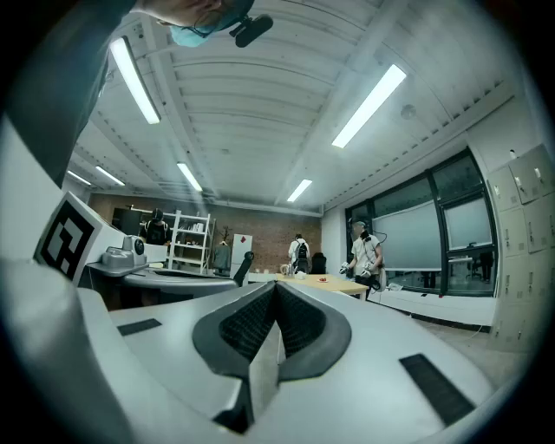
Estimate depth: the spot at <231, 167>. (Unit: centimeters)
275.0 centimeters
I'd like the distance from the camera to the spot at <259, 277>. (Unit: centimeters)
392.0 centimeters
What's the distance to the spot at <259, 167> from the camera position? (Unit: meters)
2.714 meters
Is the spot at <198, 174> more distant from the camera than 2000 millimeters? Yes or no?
yes
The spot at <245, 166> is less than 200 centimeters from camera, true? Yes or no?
no
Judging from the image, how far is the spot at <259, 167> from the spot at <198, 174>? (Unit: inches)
67.1 inches
